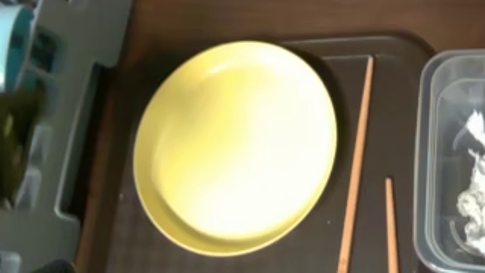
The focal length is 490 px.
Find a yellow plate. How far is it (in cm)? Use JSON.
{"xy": [237, 129], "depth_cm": 43.7}
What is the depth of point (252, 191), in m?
0.415
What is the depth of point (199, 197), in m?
0.427
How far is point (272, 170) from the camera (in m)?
0.416
